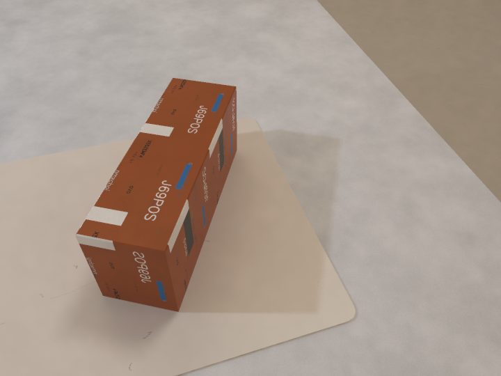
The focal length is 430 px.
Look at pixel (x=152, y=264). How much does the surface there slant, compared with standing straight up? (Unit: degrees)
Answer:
0
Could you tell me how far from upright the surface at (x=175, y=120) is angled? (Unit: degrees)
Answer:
90
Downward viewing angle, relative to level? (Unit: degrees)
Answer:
47
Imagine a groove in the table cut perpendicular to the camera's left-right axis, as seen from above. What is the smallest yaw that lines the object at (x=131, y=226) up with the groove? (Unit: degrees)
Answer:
11
